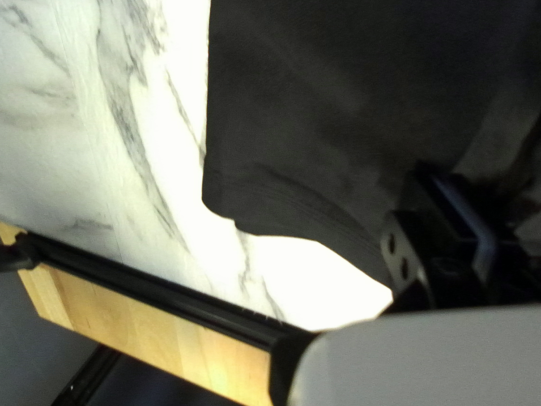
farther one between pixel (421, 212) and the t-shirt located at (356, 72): The t-shirt located at (356, 72).
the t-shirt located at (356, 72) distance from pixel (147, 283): 23.2 centimetres.
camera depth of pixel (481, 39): 16.4 centimetres.
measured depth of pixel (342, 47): 18.1 centimetres.
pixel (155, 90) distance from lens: 24.3 centimetres.
